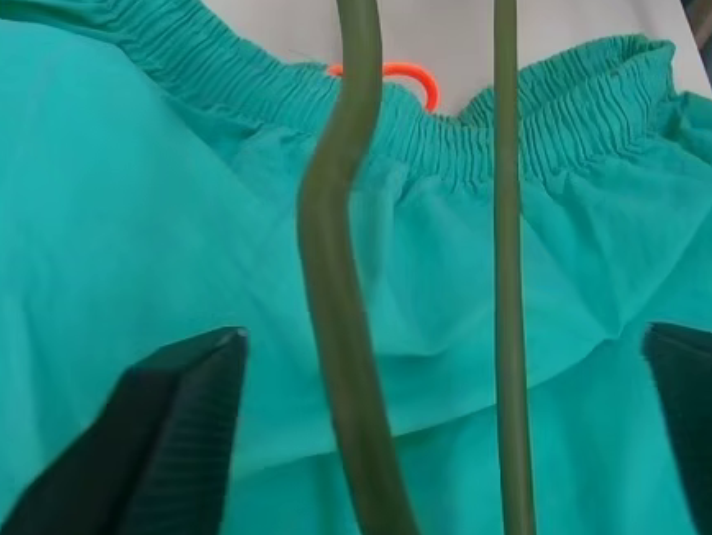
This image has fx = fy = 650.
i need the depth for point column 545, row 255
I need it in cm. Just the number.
19

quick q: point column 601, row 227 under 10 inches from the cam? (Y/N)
Y.

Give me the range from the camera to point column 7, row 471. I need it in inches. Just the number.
6

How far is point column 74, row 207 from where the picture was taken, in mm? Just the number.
159

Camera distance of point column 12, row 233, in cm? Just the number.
16

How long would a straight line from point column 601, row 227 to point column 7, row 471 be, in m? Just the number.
0.17

